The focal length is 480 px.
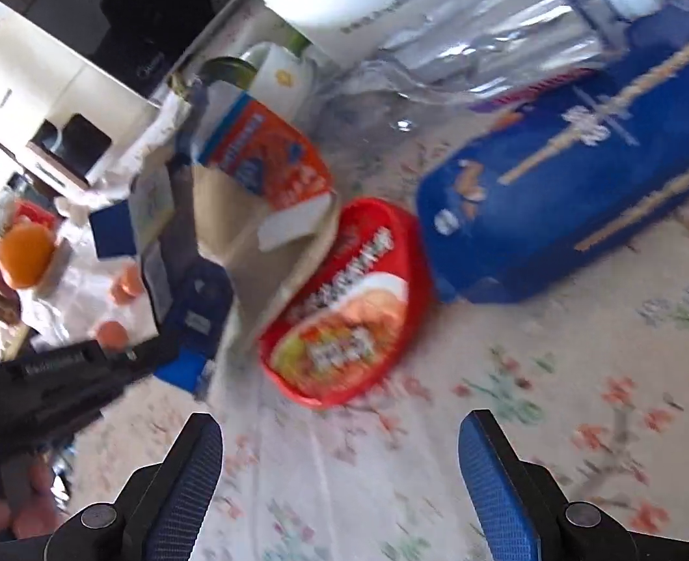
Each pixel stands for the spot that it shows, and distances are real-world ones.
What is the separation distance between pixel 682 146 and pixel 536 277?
0.073 meters

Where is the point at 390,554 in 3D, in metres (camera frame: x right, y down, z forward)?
(0.018, 0.106, 0.167)

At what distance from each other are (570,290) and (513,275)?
1.03 inches

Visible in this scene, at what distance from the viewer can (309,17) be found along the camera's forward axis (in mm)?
278

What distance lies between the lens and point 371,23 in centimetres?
25.9

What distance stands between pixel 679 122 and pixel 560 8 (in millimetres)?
61

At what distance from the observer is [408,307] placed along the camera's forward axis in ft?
0.688

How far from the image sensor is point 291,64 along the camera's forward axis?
37.3 centimetres

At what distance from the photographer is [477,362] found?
18.6 cm

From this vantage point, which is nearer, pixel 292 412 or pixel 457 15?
pixel 457 15

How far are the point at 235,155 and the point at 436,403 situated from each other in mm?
181

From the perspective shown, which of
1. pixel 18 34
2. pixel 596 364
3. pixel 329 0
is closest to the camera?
pixel 596 364

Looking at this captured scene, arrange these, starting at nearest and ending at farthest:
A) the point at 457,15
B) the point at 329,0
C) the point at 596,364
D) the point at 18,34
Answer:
the point at 596,364, the point at 457,15, the point at 329,0, the point at 18,34

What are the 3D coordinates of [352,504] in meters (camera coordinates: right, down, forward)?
(0.004, 0.096, 0.194)

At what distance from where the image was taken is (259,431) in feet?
0.871

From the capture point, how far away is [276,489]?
0.760 feet

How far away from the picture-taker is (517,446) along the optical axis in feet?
0.509

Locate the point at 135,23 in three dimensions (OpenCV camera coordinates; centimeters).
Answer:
(-21.9, -27.1, 42.6)

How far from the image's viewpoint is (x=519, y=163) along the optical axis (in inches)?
7.31

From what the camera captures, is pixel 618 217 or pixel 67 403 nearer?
pixel 618 217

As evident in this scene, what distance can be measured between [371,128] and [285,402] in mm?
200

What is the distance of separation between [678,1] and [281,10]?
24.3 cm

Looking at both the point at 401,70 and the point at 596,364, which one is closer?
the point at 596,364
